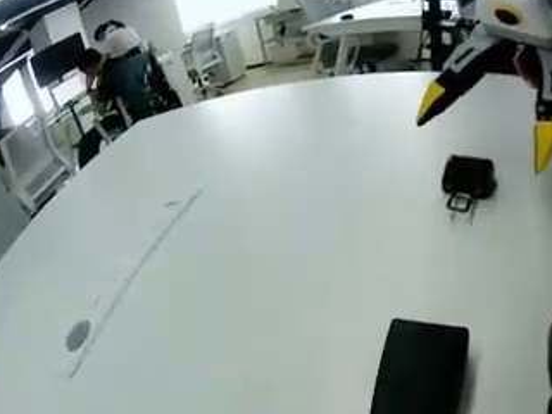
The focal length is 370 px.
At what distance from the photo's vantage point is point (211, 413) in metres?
0.224

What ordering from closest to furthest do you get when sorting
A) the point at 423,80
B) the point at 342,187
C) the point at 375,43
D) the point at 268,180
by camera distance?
1. the point at 342,187
2. the point at 268,180
3. the point at 423,80
4. the point at 375,43

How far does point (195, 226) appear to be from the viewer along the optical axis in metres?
0.421

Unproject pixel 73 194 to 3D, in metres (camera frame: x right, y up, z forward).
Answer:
(-0.468, 0.052, 0.747)

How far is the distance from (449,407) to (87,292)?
0.415m

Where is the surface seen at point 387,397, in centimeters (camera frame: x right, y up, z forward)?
(5.5, -10.0, 16.6)

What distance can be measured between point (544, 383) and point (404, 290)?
0.122m

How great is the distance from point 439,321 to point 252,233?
0.683 feet

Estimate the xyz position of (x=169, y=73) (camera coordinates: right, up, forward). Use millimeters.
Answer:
(-1139, 1372, 3472)

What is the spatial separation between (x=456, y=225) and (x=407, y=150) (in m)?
0.150

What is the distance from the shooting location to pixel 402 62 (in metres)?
2.279

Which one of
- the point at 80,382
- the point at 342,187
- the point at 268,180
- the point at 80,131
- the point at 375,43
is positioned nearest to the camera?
the point at 80,382

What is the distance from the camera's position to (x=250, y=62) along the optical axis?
4.461 meters

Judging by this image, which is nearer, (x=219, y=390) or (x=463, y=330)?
(x=463, y=330)

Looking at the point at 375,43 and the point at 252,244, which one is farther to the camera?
the point at 375,43

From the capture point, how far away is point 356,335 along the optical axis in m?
0.234

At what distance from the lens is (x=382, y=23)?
5.464 feet

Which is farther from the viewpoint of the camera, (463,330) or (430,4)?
(430,4)

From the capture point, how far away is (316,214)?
36.1 cm

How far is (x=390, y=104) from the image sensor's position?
0.547m

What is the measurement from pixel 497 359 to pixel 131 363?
293mm

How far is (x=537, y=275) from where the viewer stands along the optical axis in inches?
8.57
